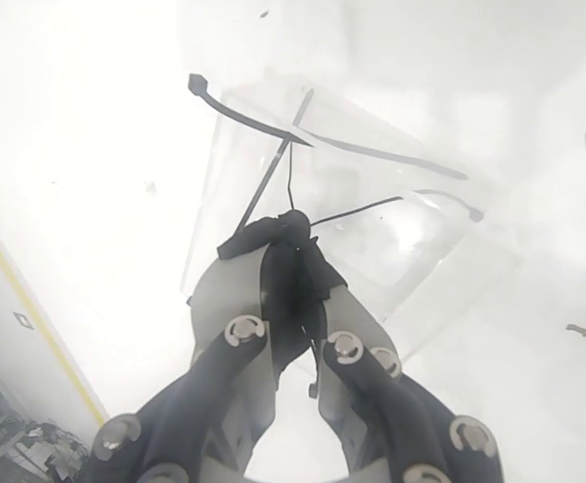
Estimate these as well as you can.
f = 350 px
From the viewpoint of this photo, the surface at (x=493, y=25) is 10.4 centimetres away.
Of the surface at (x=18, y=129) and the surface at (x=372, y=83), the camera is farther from the surface at (x=18, y=129).
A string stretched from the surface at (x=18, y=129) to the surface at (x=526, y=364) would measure 29.9 centimetres.
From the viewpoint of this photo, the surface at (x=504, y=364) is 15.7 centimetres away.
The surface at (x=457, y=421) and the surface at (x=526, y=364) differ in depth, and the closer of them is the surface at (x=457, y=421).
